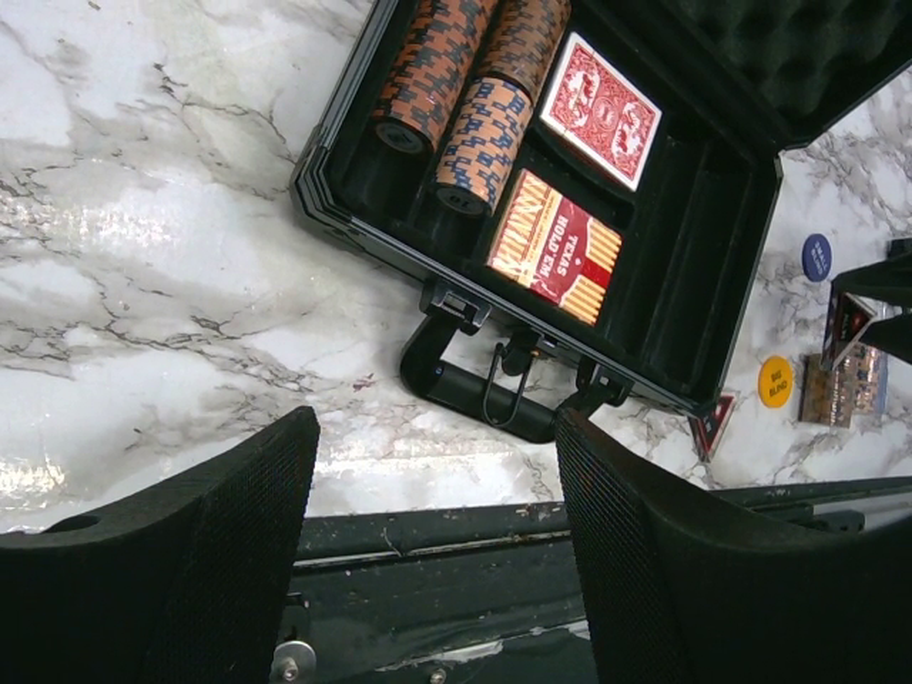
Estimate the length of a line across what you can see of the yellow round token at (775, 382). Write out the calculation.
Physical size ≈ 4.7 cm
Edges: (775, 356), (775, 406)
Apparent size = 406 - 356 = 50 px
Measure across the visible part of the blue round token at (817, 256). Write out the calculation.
Physical size ≈ 4.6 cm
Edges: (817, 234), (817, 281)
Apparent size = 281 - 234 = 47 px
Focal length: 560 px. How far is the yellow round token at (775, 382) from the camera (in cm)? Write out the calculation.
Depth = focal length × physical size / apparent size = 560 × 4.7 / 50 = 52.6 cm
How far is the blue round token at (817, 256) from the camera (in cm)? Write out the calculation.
Depth = focal length × physical size / apparent size = 560 × 4.6 / 47 = 54.8 cm
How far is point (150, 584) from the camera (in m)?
0.069
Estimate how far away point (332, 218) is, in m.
0.260
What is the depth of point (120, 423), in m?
0.261
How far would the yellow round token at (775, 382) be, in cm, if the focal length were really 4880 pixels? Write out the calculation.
Depth = focal length × physical size / apparent size = 4880 × 4.7 / 50 = 458.7 cm
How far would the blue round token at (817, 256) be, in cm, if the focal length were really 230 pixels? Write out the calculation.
Depth = focal length × physical size / apparent size = 230 × 4.6 / 47 = 22.5 cm
